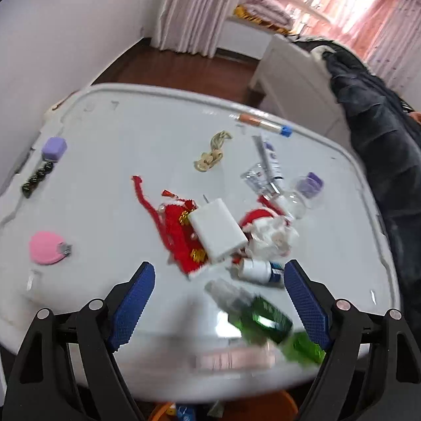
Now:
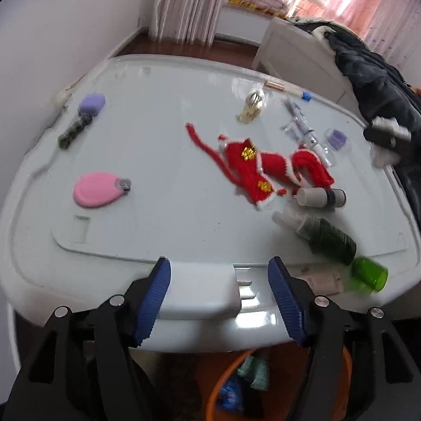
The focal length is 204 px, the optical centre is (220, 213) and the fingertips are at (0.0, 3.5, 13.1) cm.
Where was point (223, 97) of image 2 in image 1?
[188, 136]
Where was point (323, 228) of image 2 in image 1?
[255, 305]
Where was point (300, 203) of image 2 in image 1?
[239, 274]
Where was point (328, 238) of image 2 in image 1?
[259, 315]
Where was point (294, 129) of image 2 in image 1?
[258, 175]
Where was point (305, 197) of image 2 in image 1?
[243, 270]
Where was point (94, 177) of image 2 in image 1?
[44, 236]
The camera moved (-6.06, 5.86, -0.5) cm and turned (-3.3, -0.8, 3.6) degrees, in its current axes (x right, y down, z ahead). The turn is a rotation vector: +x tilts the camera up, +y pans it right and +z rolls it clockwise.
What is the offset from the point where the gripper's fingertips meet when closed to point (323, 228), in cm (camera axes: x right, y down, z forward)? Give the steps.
Same point in image 1: (255, 305)
Lens distortion: too large to triangulate
Depth ≈ 17.6 cm
Right of the camera ≈ 9.8 cm
Down from the camera ≈ 1.5 cm
Offset = (right, down, depth) - fingertips = (9.8, 1.5, 17.6) - (0.0, 3.5, 13.1) = (9.8, -2.0, 4.5) cm
Between the fingers? no
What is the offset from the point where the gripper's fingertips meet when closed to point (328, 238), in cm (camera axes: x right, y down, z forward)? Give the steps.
Same point in image 1: (259, 315)
Lens distortion: too large to triangulate
Depth ≈ 17.1 cm
Right of the camera ≈ 10.1 cm
Down from the camera ≈ 2.4 cm
Offset = (right, down, depth) - fingertips = (10.1, 2.4, 17.1) - (0.0, 3.5, 13.1) = (10.1, -1.1, 4.0) cm
Between the fingers? no
